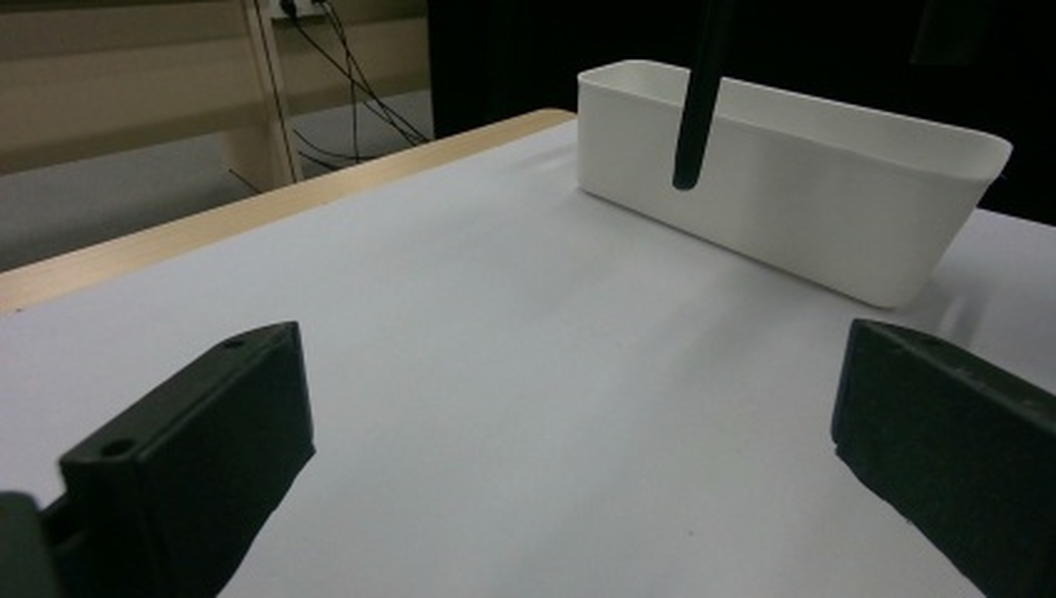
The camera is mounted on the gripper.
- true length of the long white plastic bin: 26 centimeters
